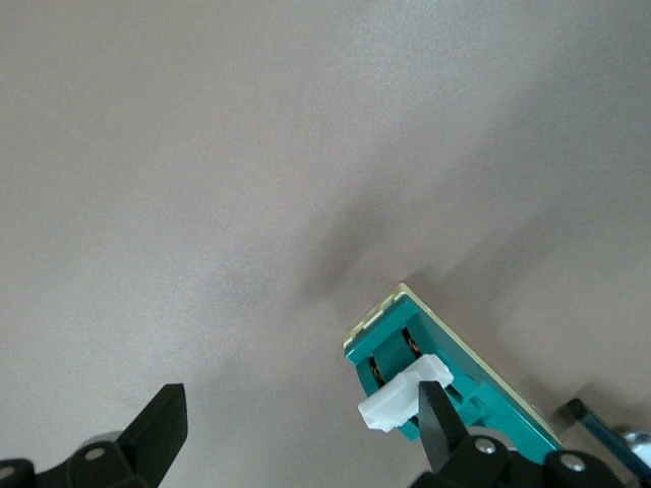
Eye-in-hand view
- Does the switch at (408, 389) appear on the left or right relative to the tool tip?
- Right
